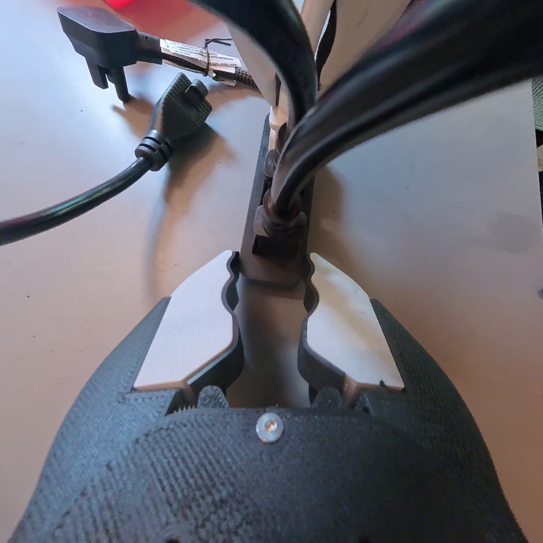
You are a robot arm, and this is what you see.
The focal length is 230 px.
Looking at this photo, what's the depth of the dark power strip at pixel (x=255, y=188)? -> 14cm.
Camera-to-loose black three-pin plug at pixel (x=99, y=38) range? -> 14cm.
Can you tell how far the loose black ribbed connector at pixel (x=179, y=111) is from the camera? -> 15cm.
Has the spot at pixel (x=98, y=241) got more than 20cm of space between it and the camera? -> No.
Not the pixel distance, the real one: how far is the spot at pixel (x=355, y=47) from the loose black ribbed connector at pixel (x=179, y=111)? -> 12cm.
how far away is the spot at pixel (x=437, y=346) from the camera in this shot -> 15cm.
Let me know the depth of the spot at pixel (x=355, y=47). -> 8cm.
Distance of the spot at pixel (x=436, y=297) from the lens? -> 16cm.
